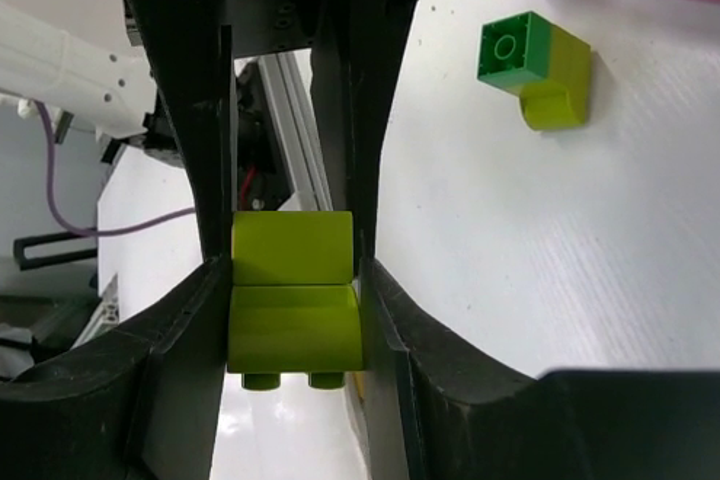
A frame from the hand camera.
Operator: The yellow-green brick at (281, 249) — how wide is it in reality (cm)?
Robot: 1.8 cm
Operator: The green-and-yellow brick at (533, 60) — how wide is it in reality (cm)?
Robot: 6.4 cm
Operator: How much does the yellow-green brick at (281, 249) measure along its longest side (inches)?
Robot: 1.2 in
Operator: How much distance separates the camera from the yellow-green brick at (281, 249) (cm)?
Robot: 14.8 cm
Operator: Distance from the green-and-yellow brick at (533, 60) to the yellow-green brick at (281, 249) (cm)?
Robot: 20.3 cm
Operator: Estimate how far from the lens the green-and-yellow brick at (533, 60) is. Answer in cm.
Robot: 29.0 cm
